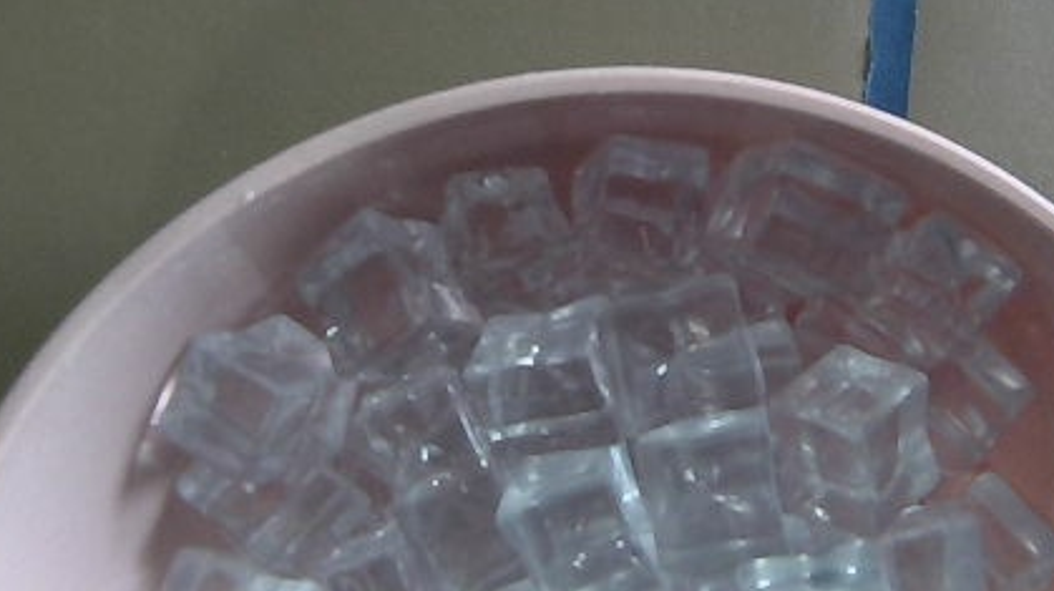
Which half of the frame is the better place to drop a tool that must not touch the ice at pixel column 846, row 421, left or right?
Left.
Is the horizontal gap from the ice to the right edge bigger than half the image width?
No.
